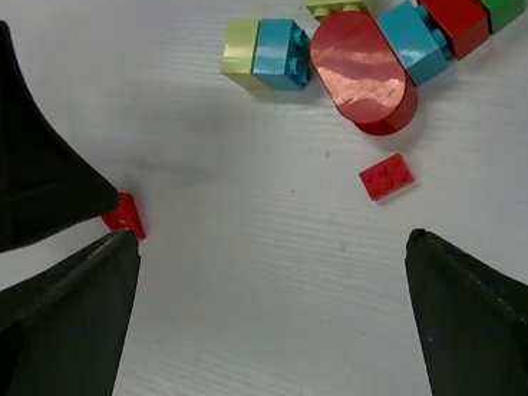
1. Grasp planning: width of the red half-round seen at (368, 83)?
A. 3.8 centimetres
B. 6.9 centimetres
A. 3.8 centimetres
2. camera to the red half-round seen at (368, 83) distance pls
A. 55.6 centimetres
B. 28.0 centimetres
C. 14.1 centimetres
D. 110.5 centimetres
B. 28.0 centimetres
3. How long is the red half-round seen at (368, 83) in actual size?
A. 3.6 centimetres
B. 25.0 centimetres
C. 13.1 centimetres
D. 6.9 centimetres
D. 6.9 centimetres
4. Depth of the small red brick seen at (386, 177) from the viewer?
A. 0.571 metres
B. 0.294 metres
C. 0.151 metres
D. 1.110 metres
B. 0.294 metres
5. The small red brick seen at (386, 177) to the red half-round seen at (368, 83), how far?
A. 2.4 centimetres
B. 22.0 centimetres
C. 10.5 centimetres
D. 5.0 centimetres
D. 5.0 centimetres
